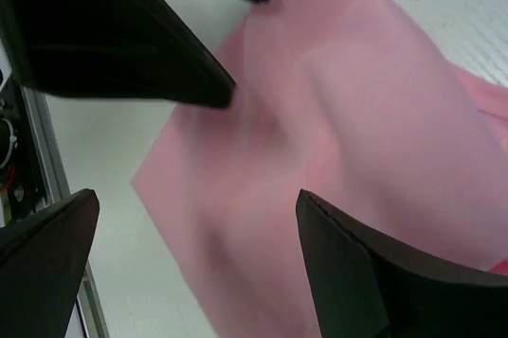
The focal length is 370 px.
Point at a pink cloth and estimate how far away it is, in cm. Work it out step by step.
Position in the image: (352, 112)
Opposite edges: (219, 335), (438, 52)
Apparent span = √((438 − 219)² + (335 − 52)²) = 358 px
Physical span ≈ 22.6 cm
Distance from the camera = focal length × physical span / apparent span = 370 × 22.6 / 358 = 23.4 cm
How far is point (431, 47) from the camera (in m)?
0.20
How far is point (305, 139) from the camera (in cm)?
24.0
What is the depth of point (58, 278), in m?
0.11
